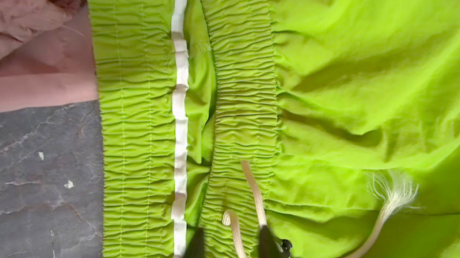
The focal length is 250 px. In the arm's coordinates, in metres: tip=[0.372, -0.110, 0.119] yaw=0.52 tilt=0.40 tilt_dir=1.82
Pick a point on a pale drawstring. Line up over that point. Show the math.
Pale drawstring: at (399, 193)
Going straight down, the gripper lands at: (215, 161)
Error right in the image ≈ 0.154 m
Error up in the image ≈ -0.032 m
Image right, in the arm's axes = (cos(yaw), sin(yaw)) = (cos(0.52), sin(0.52)) = (0.868, 0.497)
Image up, in the arm's axes = (-sin(yaw), cos(yaw)) = (-0.497, 0.868)
Move = error right × image right + error up × image up = 0.154 × (0.868, 0.497) + (-0.032) × (-0.497, 0.868) = (0.150, 0.049) m
New position = tip + move = (0.372, -0.110) + (0.150, 0.049) = (0.522, -0.061) m
Length of the move = √(0.150² + 0.049²) = 0.158 m
Lined up already (within 0.02 m)? 0.158 ≥ 0.02, so no
